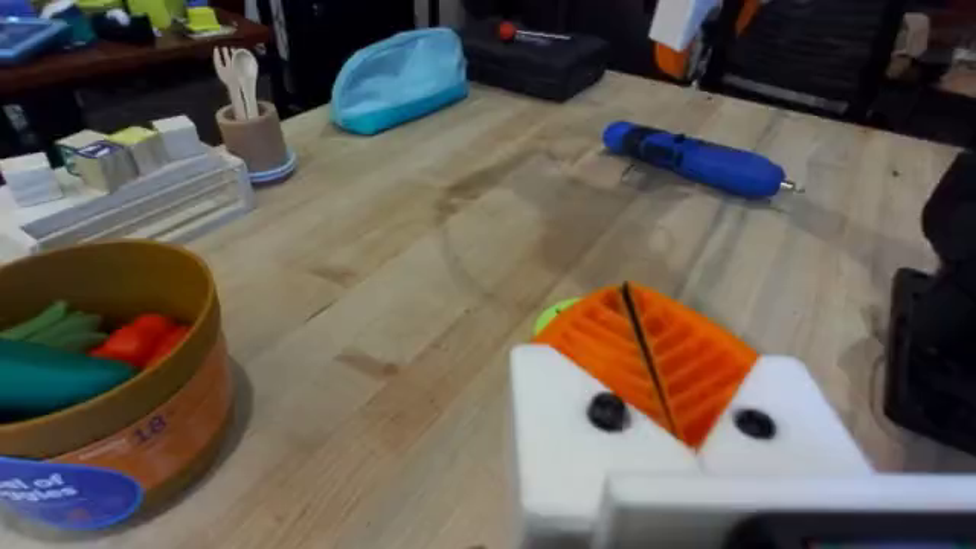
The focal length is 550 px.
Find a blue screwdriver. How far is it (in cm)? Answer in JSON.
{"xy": [734, 170], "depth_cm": 58.7}
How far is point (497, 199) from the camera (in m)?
0.585
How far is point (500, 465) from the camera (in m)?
0.330
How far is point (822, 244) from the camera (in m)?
0.541
